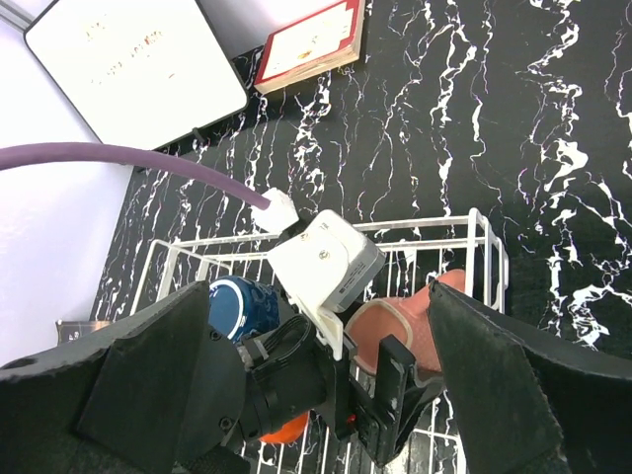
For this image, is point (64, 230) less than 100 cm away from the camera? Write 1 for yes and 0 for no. 1
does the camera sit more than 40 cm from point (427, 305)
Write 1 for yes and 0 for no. 0
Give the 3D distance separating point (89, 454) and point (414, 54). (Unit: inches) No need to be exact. 23
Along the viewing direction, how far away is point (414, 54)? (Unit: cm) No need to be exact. 53
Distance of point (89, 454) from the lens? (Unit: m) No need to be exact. 0.08
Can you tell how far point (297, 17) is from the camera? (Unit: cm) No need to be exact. 69
